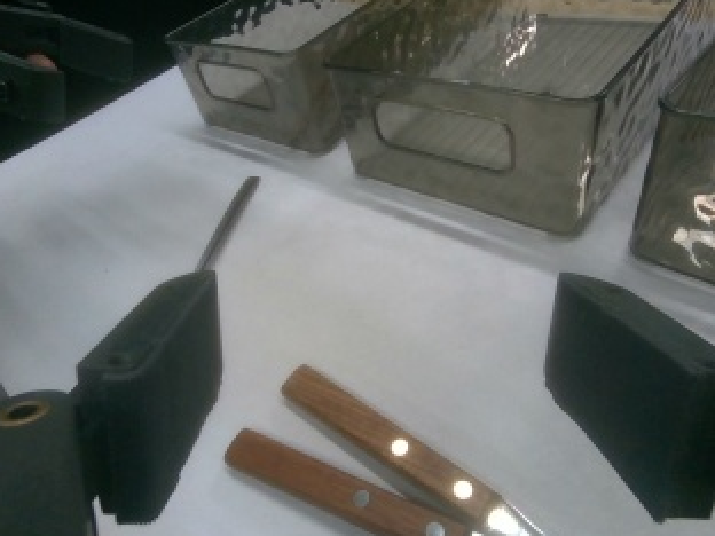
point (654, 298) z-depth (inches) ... 8.6
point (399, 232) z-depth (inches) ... 11.2
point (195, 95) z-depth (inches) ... 16.2
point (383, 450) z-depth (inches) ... 7.2
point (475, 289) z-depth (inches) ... 9.6
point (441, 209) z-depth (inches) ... 11.5
